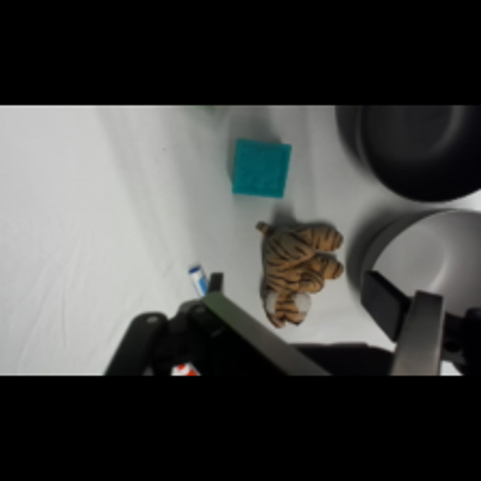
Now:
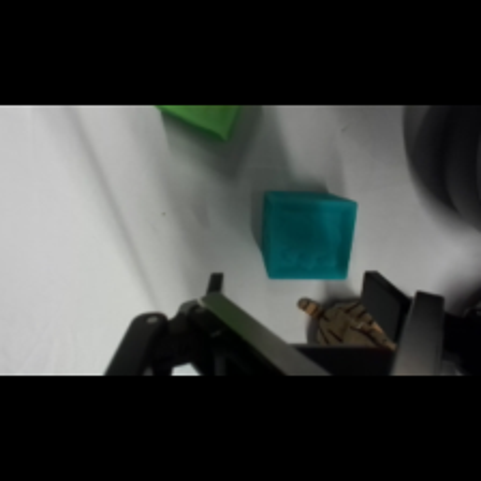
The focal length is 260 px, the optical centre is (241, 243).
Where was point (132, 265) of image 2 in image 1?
[139, 186]
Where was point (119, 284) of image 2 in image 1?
[128, 200]
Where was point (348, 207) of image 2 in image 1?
[286, 148]
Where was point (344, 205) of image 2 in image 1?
[283, 147]
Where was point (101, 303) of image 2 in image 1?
[115, 214]
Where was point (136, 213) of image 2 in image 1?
[144, 147]
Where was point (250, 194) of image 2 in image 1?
[226, 140]
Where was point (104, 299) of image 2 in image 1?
[117, 211]
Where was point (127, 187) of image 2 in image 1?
[139, 127]
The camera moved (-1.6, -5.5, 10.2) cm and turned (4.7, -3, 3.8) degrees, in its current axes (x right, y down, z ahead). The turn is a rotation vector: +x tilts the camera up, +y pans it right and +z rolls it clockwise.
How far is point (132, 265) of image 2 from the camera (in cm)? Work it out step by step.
Match in image 1: (139, 186)
Lens distortion: small
With the camera's turn undone = (139, 186) rotated by (-4.7, 3, -3.8) degrees = (153, 215)
Disparity in y = 215 - 265 = -50 px
Pixels from centre = 215 - 243 = -28 px
Depth = (focal length * move down - pixels from centre * move ahead) / disparity = (260 * (-5.5) - (-28) * 10.2) / (-50) = (-1430 - (-285.6)) / (-50) = -1144.4 / (-50) = 22.9 cm
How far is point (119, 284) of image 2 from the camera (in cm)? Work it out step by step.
Match in image 1: (128, 200)
Lens distortion: small
With the camera's turn undone = (128, 200) rotated by (-4.7, 3, -3.8) degrees = (143, 229)
Disparity in y = 229 - 284 = -55 px
Pixels from centre = 229 - 243 = -14 px
Depth = (focal length * move down - pixels from centre * move ahead) / disparity = (260 * (-5.5) - (-14) * 10.2) / (-55) = (-1430 - (-142.8)) / (-55) = -1287.2 / (-55) = 23.4 cm
